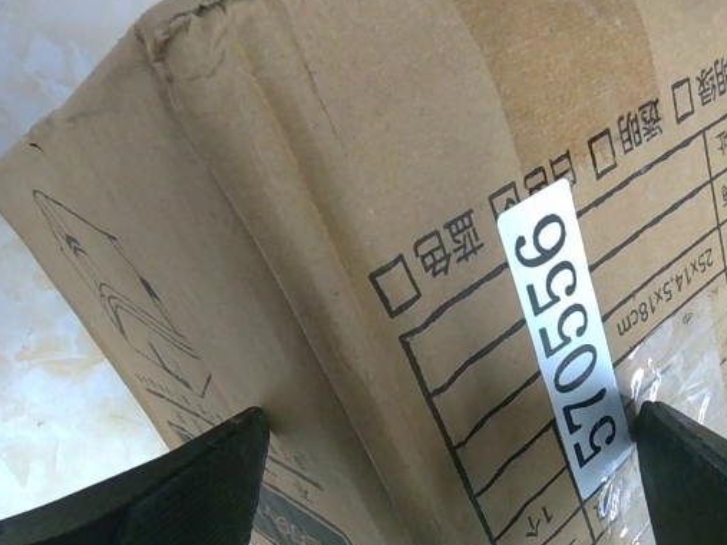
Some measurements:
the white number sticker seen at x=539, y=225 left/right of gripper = right
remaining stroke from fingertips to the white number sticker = 1.0 cm
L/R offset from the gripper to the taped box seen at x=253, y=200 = left 2.9 cm
